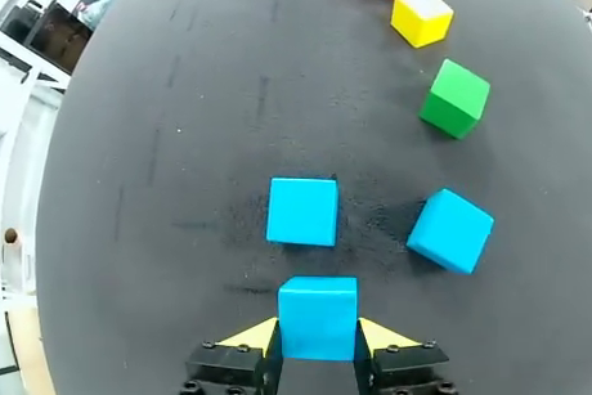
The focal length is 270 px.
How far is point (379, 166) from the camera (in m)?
0.152
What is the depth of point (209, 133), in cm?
16.9
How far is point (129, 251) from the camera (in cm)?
17.0
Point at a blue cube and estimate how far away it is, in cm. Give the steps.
Position in the image: (317, 313)
Edge pixels: (278, 319), (357, 319)
Size in pixels = 357 − 278 = 79 px
Actual size ≈ 3.0 cm
Depth = focal length × actual size / size in pixels = 270 × 3.0 / 79 = 10.3 cm
